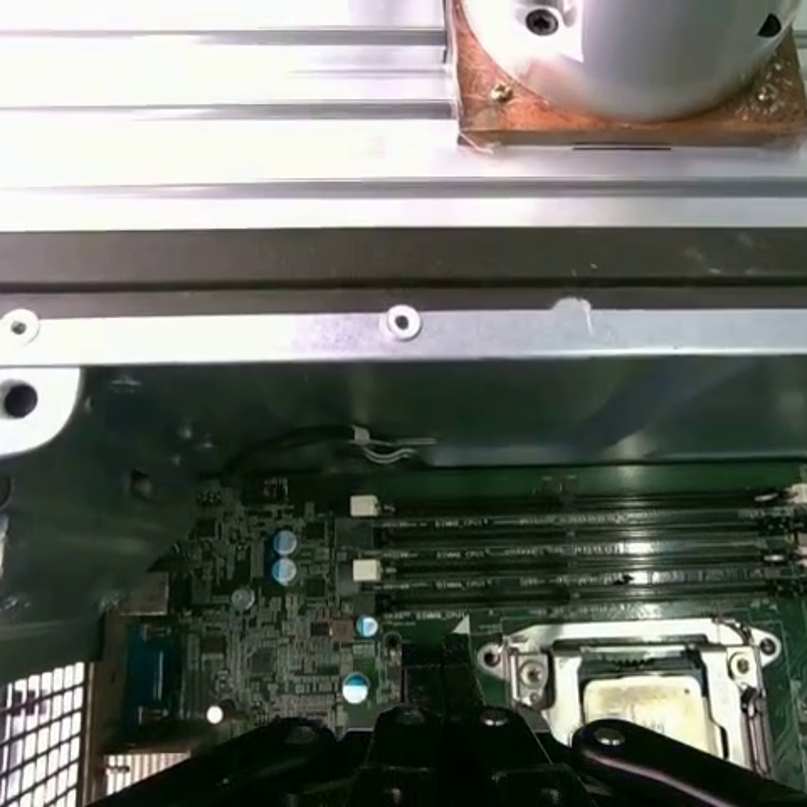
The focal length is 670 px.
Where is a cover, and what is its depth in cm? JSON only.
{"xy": [621, 639], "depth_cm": 22.0}
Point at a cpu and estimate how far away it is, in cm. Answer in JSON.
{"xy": [641, 696], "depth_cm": 21.1}
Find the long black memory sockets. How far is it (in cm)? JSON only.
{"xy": [587, 538], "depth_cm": 22.9}
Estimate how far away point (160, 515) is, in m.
0.160
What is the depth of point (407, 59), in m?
0.301
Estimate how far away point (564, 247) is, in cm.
9.0
